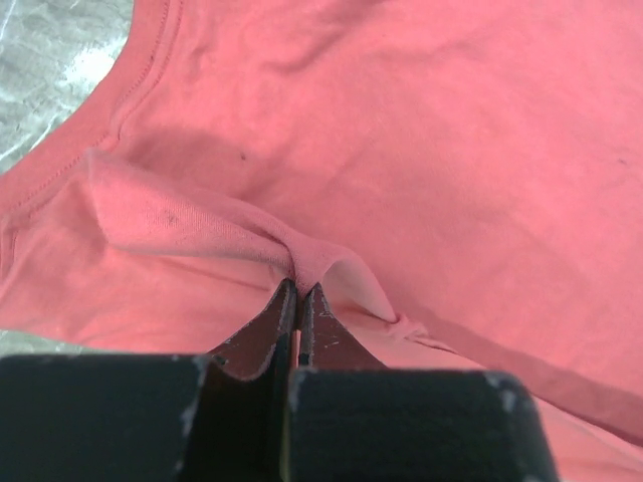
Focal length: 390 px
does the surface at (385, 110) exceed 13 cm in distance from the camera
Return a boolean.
true

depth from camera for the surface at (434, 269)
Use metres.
0.292 m

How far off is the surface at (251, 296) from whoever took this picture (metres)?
0.249 m

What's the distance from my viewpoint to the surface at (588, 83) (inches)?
11.8 in

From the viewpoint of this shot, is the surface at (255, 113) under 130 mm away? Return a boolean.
false

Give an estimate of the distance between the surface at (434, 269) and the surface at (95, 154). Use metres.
0.229 m

